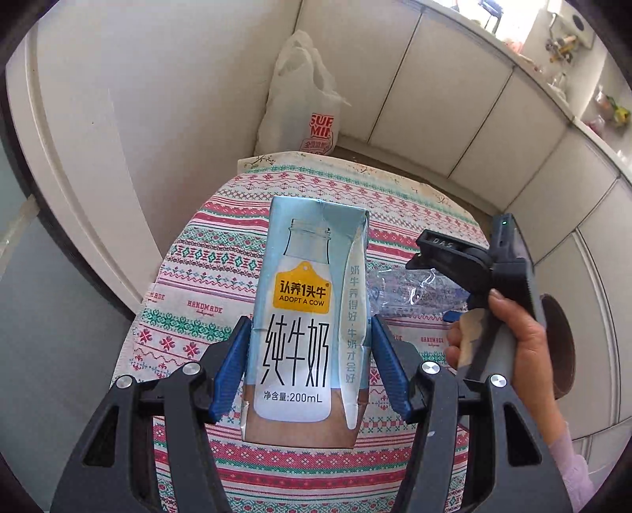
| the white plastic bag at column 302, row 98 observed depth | 61.1 cm |
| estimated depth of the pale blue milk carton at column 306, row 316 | 10.3 cm |
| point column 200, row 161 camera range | 46.5 cm |
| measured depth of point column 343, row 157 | 93.2 cm |
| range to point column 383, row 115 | 78.5 cm |
